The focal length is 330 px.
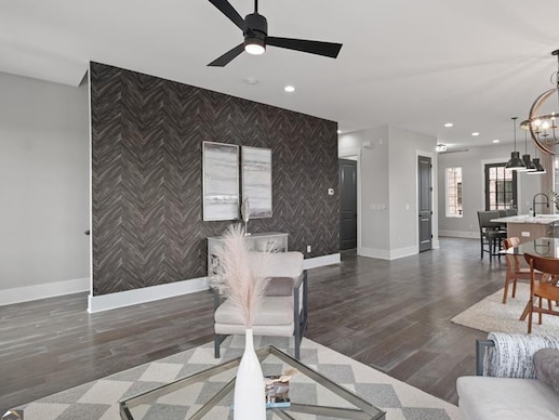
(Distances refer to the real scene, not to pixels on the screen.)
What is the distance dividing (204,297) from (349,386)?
8.97ft

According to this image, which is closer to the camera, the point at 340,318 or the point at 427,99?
the point at 340,318

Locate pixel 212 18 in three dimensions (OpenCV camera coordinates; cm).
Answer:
(-60, -173, 295)

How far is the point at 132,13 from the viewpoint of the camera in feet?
9.51

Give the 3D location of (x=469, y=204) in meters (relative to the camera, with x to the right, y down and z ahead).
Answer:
(6.30, -0.20, 10.35)

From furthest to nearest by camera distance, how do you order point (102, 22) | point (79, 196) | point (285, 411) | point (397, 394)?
point (79, 196), point (102, 22), point (397, 394), point (285, 411)

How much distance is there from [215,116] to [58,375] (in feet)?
11.9

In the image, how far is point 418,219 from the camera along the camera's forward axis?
780cm

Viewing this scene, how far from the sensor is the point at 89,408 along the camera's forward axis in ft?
7.07

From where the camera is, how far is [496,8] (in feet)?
8.62

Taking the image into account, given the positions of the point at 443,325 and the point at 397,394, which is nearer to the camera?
the point at 397,394

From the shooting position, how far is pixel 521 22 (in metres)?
2.82

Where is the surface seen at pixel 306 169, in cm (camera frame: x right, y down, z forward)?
(53, -78, 618)

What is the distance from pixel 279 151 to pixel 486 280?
13.1 feet

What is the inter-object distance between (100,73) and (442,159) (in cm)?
1054

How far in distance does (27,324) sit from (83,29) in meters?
3.10

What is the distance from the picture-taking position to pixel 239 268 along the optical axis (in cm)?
139

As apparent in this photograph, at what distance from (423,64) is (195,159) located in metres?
3.29

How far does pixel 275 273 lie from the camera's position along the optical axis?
9.89ft

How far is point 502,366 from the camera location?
60.9 inches

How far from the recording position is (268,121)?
5.61 metres

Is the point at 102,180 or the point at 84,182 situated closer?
the point at 102,180

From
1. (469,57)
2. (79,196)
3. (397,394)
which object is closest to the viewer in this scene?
(397,394)
